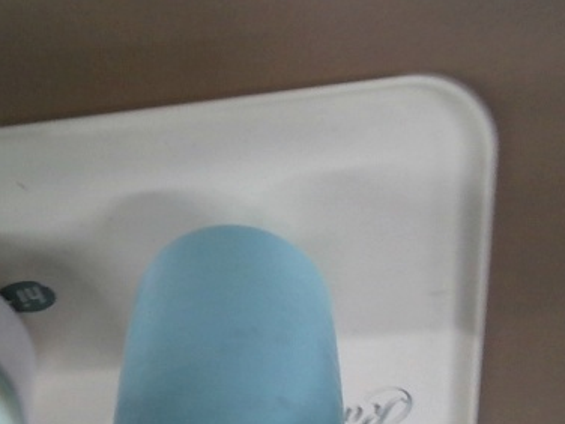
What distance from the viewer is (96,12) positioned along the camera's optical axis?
0.676 ft

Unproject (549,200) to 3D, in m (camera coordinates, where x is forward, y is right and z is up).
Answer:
(0.252, 0.114, 0.005)

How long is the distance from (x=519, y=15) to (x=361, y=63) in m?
0.060

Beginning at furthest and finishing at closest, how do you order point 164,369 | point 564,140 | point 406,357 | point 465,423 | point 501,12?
point 465,423 → point 406,357 → point 564,140 → point 501,12 → point 164,369

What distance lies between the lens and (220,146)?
229mm

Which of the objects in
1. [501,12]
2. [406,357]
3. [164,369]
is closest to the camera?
[164,369]

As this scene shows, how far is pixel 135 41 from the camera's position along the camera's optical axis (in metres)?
0.211

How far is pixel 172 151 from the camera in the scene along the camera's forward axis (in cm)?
22.8

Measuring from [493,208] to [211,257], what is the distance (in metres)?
0.134

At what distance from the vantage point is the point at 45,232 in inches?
9.37

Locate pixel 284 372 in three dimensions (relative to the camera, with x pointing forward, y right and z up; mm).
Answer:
(144, 1, -40)

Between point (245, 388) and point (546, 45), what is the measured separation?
0.173m

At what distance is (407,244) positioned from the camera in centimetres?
25.2

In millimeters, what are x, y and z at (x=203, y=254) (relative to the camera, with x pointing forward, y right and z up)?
(181, -25, -14)

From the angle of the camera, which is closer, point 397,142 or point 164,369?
point 164,369

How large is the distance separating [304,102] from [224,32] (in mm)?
39

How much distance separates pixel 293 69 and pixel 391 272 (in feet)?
0.323

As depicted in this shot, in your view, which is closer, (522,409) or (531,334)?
(531,334)

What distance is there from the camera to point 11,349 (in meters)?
0.223

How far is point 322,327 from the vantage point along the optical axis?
0.566 ft

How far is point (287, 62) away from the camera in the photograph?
0.718ft

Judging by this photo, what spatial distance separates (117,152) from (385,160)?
10.5 cm

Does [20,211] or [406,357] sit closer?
[20,211]
